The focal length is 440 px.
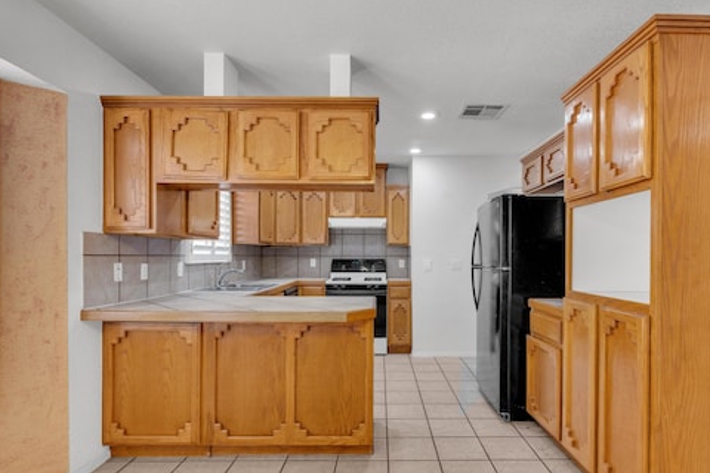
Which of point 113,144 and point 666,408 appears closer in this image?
point 666,408

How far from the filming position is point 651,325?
63.8 inches

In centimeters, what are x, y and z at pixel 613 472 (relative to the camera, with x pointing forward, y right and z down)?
(187, 118, 107)

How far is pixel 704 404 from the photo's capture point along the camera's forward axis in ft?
5.12

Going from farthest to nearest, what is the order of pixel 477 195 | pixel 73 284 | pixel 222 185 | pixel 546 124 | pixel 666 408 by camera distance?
pixel 477 195 > pixel 546 124 > pixel 222 185 > pixel 73 284 > pixel 666 408

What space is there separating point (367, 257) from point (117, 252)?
139 inches

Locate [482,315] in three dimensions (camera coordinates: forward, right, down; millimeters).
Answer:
(3583, 1077, 666)

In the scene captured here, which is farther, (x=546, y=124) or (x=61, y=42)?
(x=546, y=124)

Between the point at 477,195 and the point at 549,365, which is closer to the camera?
the point at 549,365

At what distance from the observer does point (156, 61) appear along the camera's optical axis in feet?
9.67

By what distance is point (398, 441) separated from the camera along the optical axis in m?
2.75

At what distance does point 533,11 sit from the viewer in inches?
85.9

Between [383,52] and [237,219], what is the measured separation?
9.49 ft

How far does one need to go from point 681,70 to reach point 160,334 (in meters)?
2.83

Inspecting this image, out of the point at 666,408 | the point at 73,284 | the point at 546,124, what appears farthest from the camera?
the point at 546,124

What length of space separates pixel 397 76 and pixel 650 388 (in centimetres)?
235

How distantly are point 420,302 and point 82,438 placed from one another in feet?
11.7

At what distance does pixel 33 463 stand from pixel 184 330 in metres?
0.91

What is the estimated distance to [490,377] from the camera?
11.0 feet

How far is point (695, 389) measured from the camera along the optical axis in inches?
61.7

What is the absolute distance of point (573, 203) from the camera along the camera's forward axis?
234 cm

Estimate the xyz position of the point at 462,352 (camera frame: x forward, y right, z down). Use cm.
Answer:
(510, 129, 139)

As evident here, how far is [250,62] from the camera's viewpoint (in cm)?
291
